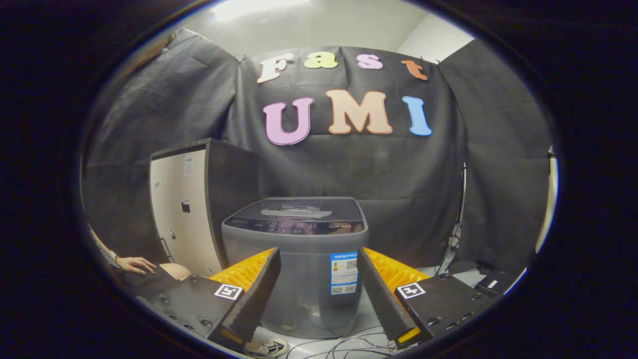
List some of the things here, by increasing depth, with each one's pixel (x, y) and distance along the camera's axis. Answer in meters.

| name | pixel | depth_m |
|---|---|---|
| gray washing machine | [316, 293] | 0.314 |
| yellow letter | [372, 105] | 0.726 |
| blue letter | [419, 127] | 0.731 |
| black curtain | [405, 182] | 0.760 |
| purple letter | [275, 133] | 0.813 |

